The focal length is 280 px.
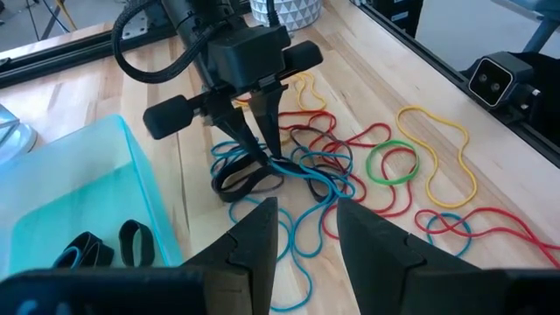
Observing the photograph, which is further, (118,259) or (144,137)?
(144,137)

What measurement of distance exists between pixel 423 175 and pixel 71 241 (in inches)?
15.03

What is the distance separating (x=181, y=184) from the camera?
1.086ft

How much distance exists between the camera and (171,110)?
0.238 meters

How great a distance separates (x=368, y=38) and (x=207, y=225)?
15.04 inches

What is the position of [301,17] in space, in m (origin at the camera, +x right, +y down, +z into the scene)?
(0.033, -0.249, 0.490)

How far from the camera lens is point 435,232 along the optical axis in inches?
9.75

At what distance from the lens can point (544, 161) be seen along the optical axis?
0.910 feet

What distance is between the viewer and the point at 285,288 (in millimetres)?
242

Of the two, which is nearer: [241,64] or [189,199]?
[241,64]

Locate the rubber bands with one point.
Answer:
(289,166)

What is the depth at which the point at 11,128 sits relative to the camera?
0.432 metres

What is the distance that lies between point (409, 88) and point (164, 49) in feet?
1.451

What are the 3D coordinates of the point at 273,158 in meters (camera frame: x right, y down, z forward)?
(-0.010, -0.002, 0.321)

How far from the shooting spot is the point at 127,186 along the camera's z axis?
13.41 inches

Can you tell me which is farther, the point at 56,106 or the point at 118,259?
the point at 56,106

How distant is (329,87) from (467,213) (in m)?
0.230

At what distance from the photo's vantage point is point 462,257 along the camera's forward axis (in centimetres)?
23.5
